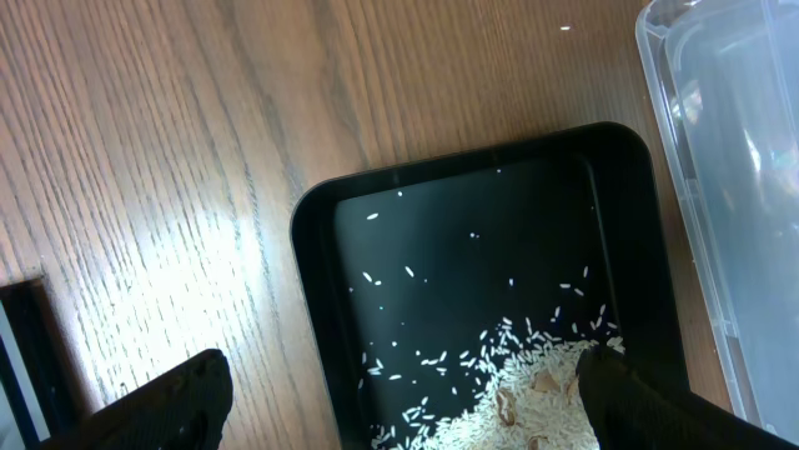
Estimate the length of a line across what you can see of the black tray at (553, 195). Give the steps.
Actual size: about 19.1 cm
Edge pixels: (311, 317), (665, 251)
Size in the image = sqrt((665 - 311)^2 + (317 - 251)^2) = 360 px
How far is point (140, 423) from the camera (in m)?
0.066
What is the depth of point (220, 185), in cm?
22.7
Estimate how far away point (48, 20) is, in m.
0.215
